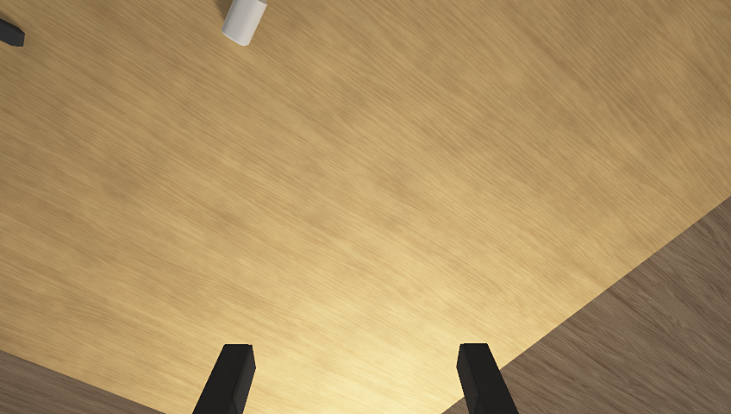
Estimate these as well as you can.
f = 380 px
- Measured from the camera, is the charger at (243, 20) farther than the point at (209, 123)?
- No.
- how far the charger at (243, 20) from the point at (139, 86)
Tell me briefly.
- Roughly 13.4 centimeters in a straight line.
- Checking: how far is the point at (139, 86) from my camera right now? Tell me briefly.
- Its depth is about 37.3 centimeters.
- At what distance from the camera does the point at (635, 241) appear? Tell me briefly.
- 46.2 centimeters or so.
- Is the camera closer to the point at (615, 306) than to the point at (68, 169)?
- No.
